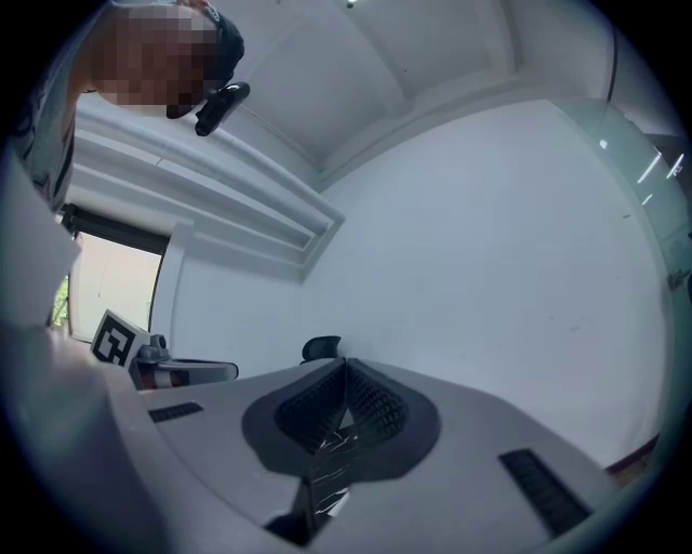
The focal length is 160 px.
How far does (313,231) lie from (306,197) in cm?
38.3

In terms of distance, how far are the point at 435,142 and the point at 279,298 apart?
172.4 centimetres

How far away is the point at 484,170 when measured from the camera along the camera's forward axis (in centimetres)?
69.9

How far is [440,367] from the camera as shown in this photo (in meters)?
0.676

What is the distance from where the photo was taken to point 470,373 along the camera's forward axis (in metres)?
0.583

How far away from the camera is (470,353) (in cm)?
61.1

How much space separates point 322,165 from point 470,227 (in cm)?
204.2

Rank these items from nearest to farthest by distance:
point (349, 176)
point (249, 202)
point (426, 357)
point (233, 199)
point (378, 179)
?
point (426, 357) < point (233, 199) < point (249, 202) < point (378, 179) < point (349, 176)

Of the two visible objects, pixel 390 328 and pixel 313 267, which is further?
pixel 313 267

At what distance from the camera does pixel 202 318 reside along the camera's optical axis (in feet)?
2.559

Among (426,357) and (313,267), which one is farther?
(313,267)

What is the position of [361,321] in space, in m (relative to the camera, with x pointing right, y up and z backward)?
(0.081, -0.286, -1.000)

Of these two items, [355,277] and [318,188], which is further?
[318,188]

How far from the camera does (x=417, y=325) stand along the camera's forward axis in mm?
798

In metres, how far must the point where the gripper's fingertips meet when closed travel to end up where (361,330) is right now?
0.927

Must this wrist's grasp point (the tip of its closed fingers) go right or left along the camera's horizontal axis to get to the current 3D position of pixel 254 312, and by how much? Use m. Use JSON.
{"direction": "left", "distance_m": 0.671}

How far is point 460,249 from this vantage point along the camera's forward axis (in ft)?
2.439

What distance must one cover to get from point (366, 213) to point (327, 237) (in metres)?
0.401

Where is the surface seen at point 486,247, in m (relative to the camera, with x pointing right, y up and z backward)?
(0.684, 0.146, -0.663)

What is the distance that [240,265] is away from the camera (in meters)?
1.060

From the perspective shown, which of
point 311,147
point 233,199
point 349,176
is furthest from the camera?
point 311,147

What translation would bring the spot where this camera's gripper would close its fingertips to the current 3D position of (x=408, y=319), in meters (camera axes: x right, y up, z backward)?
(0.328, -0.181, -0.728)

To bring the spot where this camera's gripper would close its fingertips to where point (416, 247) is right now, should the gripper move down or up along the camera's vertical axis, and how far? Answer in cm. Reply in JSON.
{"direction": "up", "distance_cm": 22.2}

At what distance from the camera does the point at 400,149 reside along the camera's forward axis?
110.9 cm

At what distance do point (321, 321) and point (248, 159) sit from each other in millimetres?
1160

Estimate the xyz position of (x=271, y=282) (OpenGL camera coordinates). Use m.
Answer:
(-0.617, -0.052, -1.231)

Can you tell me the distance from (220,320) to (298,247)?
93.9cm
